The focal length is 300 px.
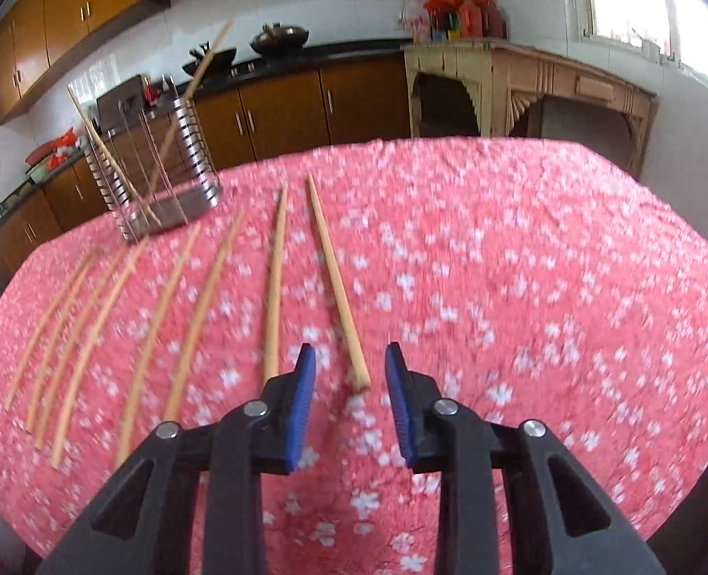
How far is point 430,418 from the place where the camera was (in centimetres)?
7.2

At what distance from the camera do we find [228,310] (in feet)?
0.62

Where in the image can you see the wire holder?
[158,167]

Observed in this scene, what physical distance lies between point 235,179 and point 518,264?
35.1 cm

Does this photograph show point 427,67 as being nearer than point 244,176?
No

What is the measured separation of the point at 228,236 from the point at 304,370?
202 millimetres

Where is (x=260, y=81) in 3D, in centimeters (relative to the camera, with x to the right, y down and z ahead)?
(-41.9, -92.4, 105.6)

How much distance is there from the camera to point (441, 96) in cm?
114.9

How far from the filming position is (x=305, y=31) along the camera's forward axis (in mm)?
1091

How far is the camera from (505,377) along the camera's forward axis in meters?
0.14

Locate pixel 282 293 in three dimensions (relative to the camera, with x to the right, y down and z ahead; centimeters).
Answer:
(-4.8, 0.4, 19.6)

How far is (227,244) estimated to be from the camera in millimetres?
244

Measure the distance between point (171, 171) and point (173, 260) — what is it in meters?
0.10

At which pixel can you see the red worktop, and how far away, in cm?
(497, 264), 19.4 cm

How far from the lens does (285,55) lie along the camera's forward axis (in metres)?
1.17

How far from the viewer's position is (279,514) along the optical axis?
0.324 ft

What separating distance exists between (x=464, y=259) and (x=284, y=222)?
0.16 m

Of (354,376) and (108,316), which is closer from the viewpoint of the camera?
(354,376)

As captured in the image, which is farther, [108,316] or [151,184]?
[151,184]
